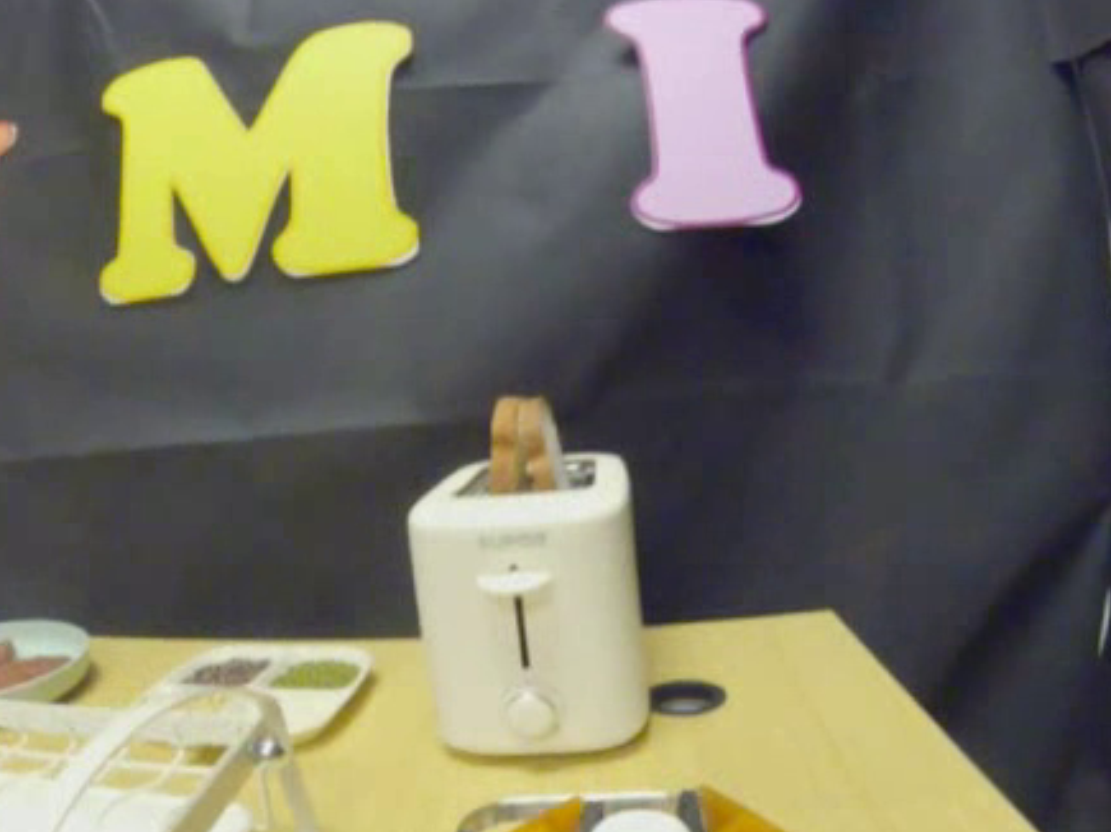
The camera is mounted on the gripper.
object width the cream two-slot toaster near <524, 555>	4.7 inches
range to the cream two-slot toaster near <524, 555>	16.7 inches
